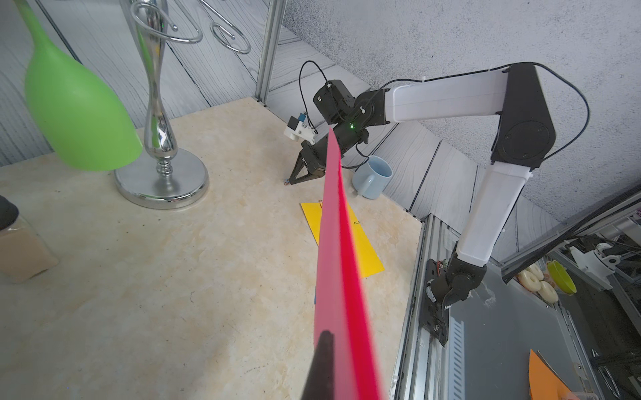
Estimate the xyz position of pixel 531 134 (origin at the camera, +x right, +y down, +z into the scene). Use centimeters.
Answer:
(28.1, -10.1, 31.0)

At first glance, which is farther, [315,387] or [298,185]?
[298,185]

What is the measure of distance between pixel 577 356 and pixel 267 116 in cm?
115.6

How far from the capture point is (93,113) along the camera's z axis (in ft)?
0.79

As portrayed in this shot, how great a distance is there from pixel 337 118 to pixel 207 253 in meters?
0.35

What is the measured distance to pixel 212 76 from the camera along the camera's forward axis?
59.8 centimetres

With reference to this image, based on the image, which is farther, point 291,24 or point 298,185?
point 291,24

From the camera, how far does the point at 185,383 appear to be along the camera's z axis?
28.1 centimetres

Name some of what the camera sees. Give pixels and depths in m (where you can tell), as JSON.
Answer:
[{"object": "light blue mug", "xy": [372, 177], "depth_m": 0.626}, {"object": "magenta document", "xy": [335, 242]}]

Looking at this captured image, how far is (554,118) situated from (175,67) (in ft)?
2.92

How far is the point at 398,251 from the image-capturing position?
60.0cm

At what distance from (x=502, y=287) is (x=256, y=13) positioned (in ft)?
3.47

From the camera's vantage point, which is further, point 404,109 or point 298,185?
point 298,185

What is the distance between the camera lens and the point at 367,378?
2.71 inches

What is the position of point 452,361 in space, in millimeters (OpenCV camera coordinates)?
(258, 290, 465)

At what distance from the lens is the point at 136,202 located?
384 millimetres

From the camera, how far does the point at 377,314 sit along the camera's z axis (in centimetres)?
45.8

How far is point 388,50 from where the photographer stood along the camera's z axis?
60.4 cm
